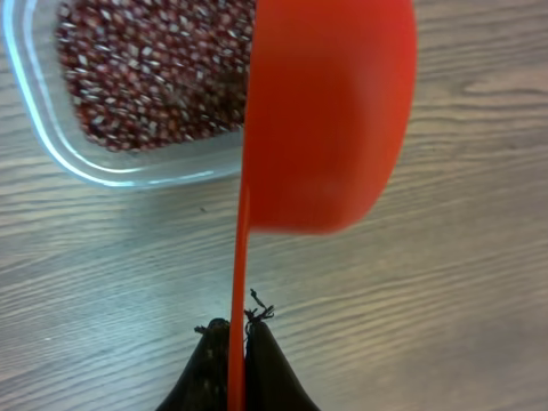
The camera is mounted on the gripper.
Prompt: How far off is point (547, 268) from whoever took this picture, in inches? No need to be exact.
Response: About 16 inches

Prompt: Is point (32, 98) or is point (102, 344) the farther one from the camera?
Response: Point (102, 344)

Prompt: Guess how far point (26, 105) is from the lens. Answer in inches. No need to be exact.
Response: About 6 inches

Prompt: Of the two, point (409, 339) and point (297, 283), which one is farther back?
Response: Point (409, 339)

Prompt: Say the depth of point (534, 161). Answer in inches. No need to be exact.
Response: About 14 inches

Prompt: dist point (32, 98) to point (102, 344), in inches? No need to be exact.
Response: About 8 inches

